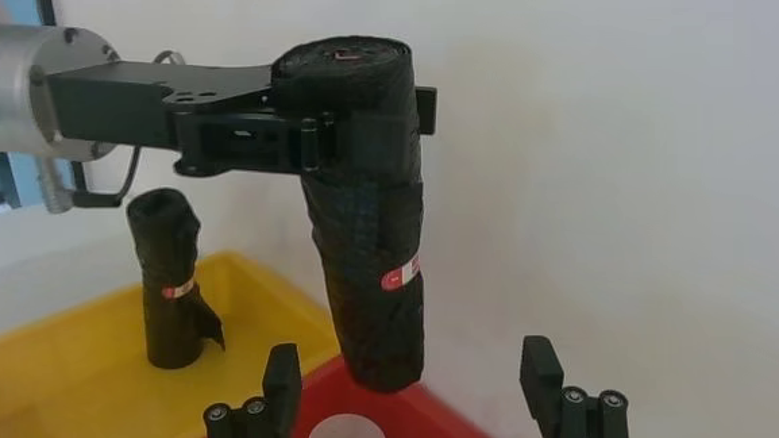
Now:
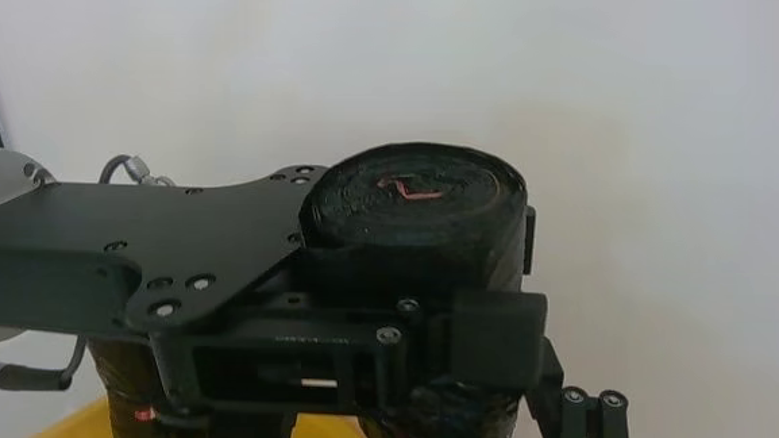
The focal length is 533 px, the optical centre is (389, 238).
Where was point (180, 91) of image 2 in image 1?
[219, 34]
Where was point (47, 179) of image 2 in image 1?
[116, 59]
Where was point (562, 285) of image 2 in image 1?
[498, 188]
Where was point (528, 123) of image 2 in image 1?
[476, 54]
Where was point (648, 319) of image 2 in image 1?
[556, 212]
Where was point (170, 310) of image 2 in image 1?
[187, 102]
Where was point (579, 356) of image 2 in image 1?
[509, 247]
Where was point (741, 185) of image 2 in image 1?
[617, 99]
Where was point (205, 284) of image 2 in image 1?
[210, 96]
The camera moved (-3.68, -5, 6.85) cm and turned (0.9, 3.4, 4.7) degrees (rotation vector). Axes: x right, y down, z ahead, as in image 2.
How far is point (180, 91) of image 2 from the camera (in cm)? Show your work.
Same point in image 1: (219, 34)
Lens distortion: small
Without the rotation = (219, 34) rotated by (-0.9, -3.4, -4.7) degrees = (168, 55)
Parallax in y = 55 - 91 = -36 px
Pixels from centre = 55 - 238 = -183 px
Depth = (focal length * move down - pixels from centre * move ahead) / parallax = (533 * (-5) - (-183) * 6.85) / (-36) = (-2665 - (-1253.55)) / (-36) = -1411.45 / (-36) = 39.2 cm
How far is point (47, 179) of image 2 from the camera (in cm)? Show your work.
Same point in image 1: (116, 59)
Lens distortion: small
Without the rotation = (116, 59) rotated by (-0.9, -3.4, -4.7) degrees = (62, 87)
Parallax in y = 87 - 179 = -92 px
Pixels from centre = 87 - 238 = -151 px
Depth = (focal length * move down - pixels from centre * move ahead) / parallax = (533 * (-5) - (-151) * 6.85) / (-92) = (-2665 - (-1034.35)) / (-92) = -1630.65 / (-92) = 17.7 cm
